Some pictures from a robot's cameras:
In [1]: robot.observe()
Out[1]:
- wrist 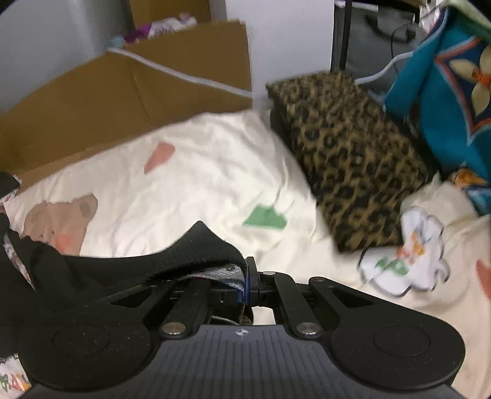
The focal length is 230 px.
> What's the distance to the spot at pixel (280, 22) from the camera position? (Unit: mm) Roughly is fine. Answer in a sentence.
It's about 336 mm away.
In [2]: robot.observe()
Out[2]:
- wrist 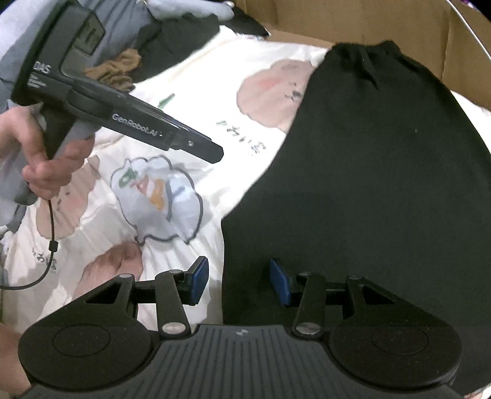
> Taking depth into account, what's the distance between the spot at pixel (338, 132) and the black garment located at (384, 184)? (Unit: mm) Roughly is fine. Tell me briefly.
84 mm or so.
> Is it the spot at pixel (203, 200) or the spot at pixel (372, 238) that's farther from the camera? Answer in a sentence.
The spot at pixel (203, 200) is further.
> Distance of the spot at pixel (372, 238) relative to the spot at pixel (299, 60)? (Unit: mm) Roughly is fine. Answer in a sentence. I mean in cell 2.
That's roughly 382 mm.
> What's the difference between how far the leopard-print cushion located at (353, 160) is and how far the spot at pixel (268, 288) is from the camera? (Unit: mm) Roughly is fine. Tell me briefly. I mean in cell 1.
Something like 176 mm.
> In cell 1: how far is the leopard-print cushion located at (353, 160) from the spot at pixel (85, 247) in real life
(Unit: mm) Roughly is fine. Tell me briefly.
Straight line: 386 mm.
